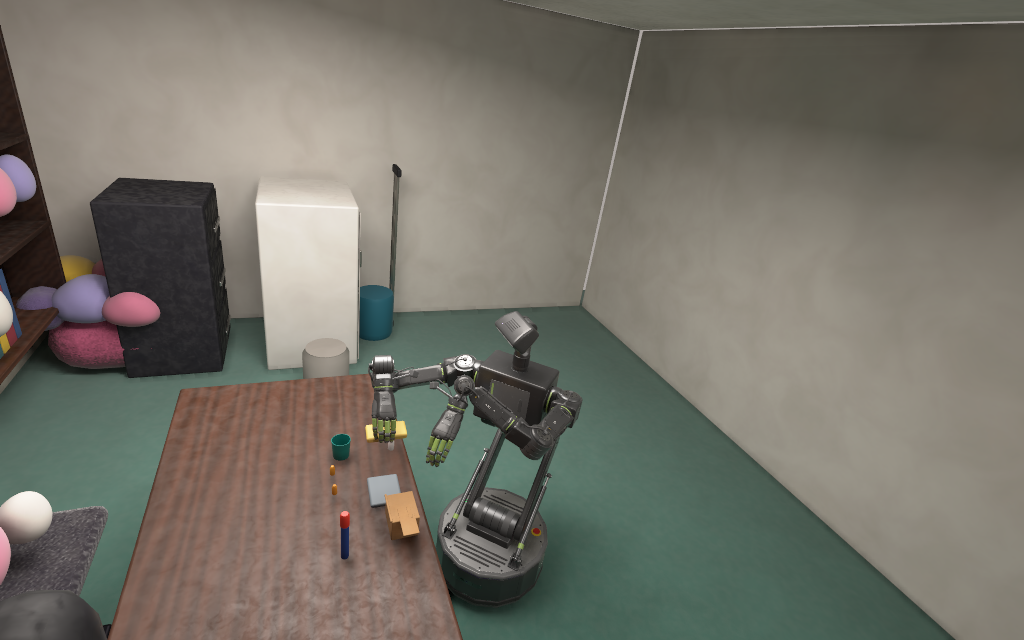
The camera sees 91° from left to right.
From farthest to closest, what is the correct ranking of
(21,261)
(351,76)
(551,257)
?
1. (551,257)
2. (351,76)
3. (21,261)

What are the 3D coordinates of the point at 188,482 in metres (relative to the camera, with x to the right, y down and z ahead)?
(-1.111, 0.558, 1.739)

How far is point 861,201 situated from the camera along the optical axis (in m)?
2.777

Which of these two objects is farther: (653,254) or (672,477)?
(653,254)

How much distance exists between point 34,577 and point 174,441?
522 mm

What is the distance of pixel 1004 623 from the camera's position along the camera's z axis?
228.4 cm

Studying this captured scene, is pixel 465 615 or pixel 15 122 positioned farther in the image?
pixel 15 122

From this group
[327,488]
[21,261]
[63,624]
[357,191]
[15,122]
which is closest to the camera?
[63,624]

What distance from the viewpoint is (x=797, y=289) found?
3153 mm

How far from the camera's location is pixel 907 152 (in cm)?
256.0

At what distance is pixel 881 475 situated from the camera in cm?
274.2

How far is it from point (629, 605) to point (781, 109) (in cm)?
302.4

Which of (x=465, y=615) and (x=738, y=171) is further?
(x=738, y=171)

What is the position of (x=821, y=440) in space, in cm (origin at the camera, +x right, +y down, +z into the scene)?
(186.4, 72.6, 305.0)

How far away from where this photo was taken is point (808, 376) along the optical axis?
3110mm

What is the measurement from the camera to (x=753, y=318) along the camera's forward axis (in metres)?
3.465

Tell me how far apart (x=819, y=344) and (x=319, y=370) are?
3115 mm

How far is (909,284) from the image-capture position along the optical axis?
8.457 feet

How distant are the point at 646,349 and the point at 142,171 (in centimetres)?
413.1

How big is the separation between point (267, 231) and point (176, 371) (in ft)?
3.876

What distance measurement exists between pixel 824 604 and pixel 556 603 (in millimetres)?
1383

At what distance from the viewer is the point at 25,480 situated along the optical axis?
2523 millimetres

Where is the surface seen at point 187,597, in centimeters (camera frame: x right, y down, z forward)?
(-89.1, 76.2, 139.0)
